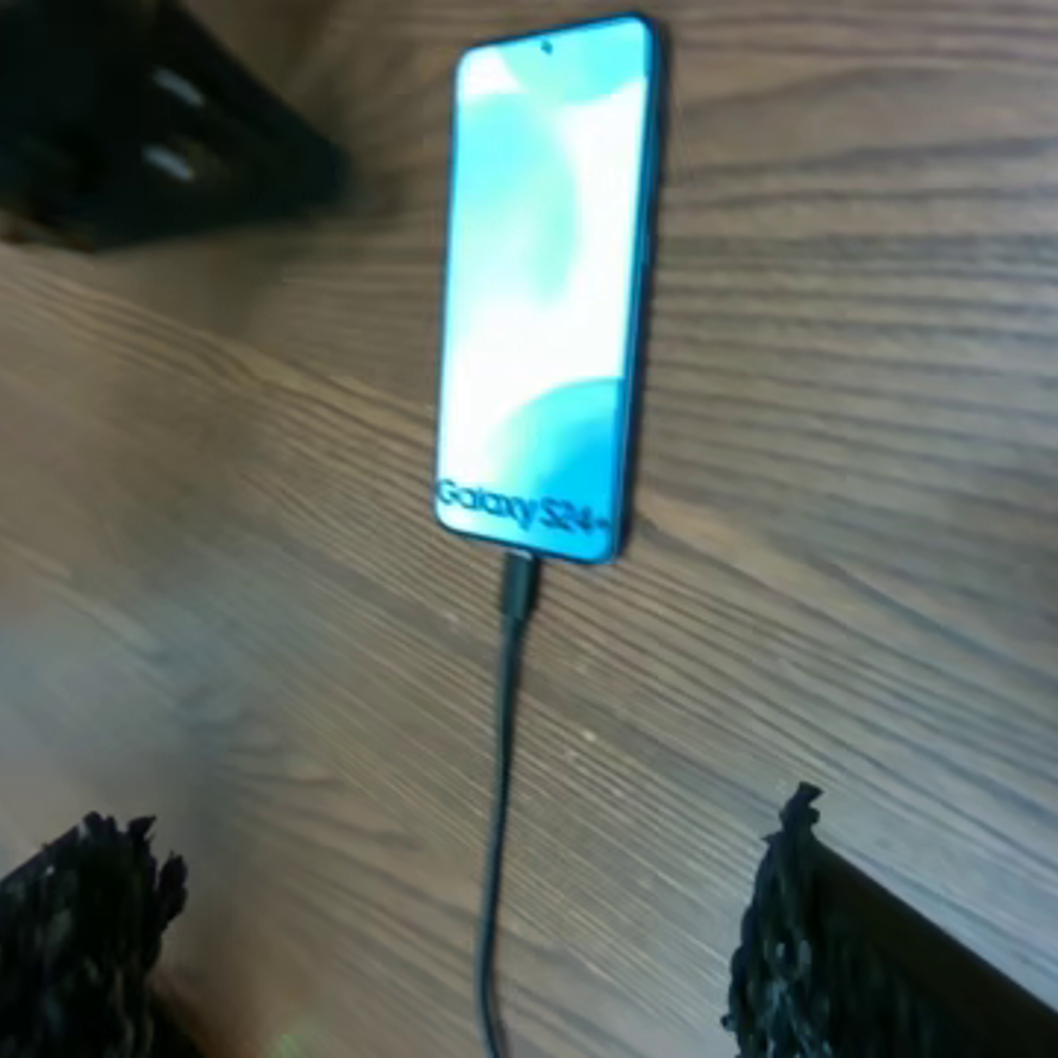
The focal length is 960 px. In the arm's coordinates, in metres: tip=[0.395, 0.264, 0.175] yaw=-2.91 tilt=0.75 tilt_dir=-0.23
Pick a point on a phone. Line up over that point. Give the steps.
Phone: at (559, 86)
Where the gripper would land: (941, 600)
Error right in the picture ~ -0.108 m
Error up in the picture ~ 0.139 m
Picture right, in the arm's axes = (cos(yaw), sin(yaw)) = (cos(-2.91), sin(-2.91)) = (-0.973, -0.230)
Picture up, in the arm's axes = (-sin(yaw), cos(yaw)) = (0.230, -0.973)
Move = error right * picture right + error up * picture up = -0.108 * (-0.973, -0.230) + 0.139 * (0.230, -0.973) = (0.137, -0.110) m
Target = tip + move = (0.395, 0.264) + (0.137, -0.110) = (0.532, 0.154) m
Distance to move = sqrt(0.137**2 + (-0.110)**2) = 0.176 m
Lined up before the move (within 0.02 m)? 0.176 >= 0.02, so no
